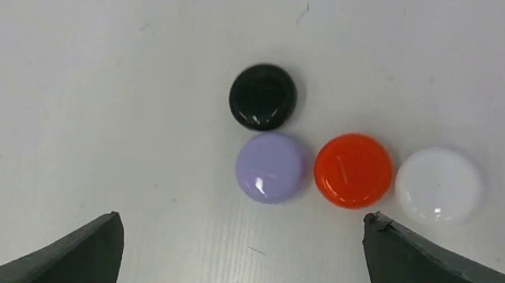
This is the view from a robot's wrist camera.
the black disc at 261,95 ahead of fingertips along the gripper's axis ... 0.15 metres
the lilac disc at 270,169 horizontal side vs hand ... right
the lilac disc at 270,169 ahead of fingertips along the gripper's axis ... 0.11 metres
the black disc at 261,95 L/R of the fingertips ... right
